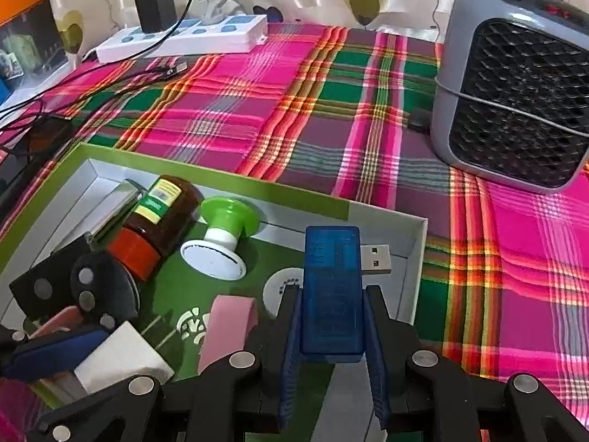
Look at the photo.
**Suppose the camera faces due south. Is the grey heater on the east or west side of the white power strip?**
west

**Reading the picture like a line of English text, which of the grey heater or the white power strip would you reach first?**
the white power strip

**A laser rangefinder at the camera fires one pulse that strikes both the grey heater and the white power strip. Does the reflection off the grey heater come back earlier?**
yes

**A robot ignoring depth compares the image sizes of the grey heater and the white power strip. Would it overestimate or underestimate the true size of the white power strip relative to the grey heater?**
underestimate

